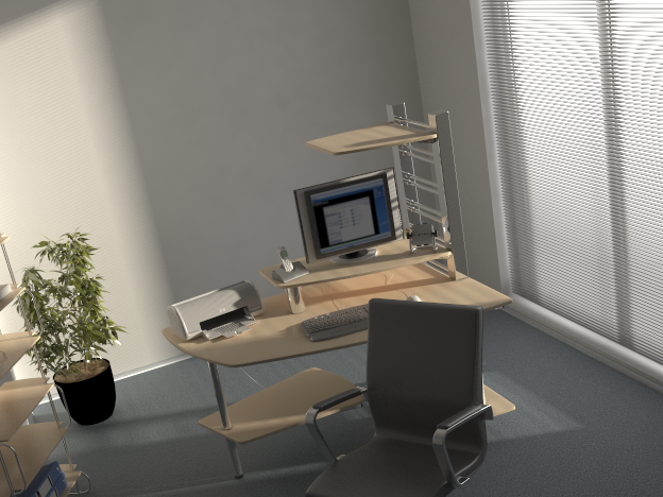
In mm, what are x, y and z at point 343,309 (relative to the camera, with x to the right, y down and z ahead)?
(59, 293, 4502)

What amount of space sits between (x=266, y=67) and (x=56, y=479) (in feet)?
9.36

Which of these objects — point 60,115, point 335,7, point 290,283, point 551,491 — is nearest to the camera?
point 551,491

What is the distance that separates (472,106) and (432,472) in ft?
9.85

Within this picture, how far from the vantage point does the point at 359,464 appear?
11.6ft

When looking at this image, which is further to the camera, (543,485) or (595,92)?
(595,92)

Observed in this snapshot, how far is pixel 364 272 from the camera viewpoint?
4.55 m

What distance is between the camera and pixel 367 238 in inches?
186

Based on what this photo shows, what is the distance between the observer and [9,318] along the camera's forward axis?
5757 millimetres

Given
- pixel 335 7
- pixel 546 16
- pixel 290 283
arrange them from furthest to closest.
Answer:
pixel 335 7 → pixel 546 16 → pixel 290 283

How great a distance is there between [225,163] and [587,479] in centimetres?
308

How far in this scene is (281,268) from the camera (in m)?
4.64

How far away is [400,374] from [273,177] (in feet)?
9.16

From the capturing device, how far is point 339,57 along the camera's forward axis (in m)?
6.18

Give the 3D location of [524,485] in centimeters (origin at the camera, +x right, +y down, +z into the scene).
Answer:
(87, 106, 415)

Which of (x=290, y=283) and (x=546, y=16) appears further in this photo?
(x=546, y=16)

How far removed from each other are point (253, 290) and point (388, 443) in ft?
4.09

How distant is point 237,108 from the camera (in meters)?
6.00

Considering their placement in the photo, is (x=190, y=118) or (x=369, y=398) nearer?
(x=369, y=398)

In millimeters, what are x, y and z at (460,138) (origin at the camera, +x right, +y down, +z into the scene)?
(830, -703, 6083)

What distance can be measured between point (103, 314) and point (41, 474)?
1631 mm

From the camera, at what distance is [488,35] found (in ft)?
18.4

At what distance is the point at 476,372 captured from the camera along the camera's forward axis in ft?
11.4
